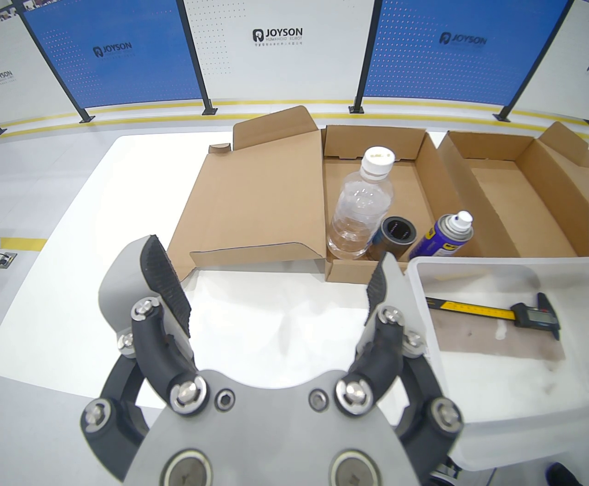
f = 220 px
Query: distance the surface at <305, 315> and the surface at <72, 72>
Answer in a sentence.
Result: It comes to 3233 mm.
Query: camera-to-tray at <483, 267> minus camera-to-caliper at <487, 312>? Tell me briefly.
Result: Close to -40 mm.
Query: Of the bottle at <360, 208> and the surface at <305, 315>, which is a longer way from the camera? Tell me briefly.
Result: Probably the surface at <305, 315>.
